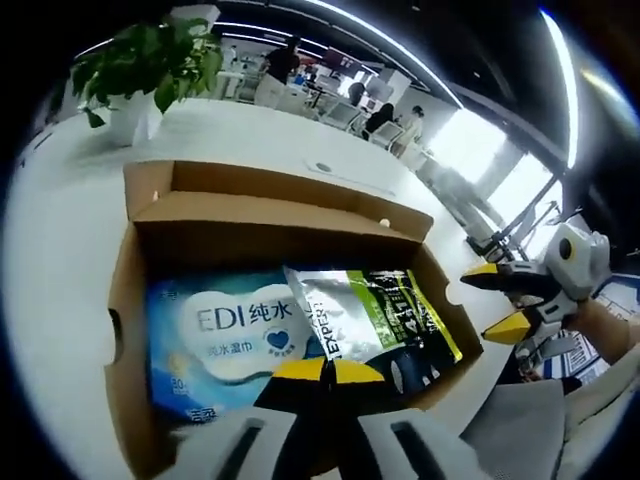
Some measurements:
I want to know how far the blue wipes pack at [224, 335] is from the camera. I need it in centimetres. A rough figure will do. Write numbers in words. thirteen centimetres
I need to know which is nearer the camera, point [226, 107] or point [403, 98]. point [226, 107]
Let me know the depth of point [480, 196]. I need it in centimetres. A rough figure will do. Write numbers in words. three hundred forty centimetres
Quick one: depth of point [196, 321], in centimetres? A rough figure will do. Write numbers in words. thirteen centimetres
